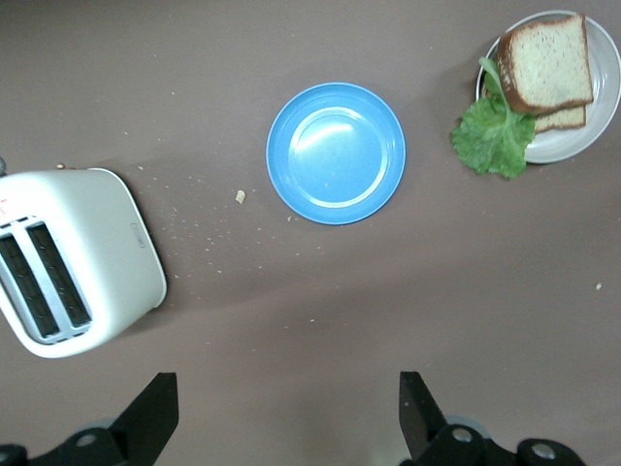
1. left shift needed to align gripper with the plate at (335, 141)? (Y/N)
N
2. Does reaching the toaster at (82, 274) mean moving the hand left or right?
left
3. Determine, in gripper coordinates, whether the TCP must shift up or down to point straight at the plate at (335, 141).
up
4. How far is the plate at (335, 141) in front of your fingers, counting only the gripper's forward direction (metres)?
0.398 m
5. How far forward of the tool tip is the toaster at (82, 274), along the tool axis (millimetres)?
264 mm
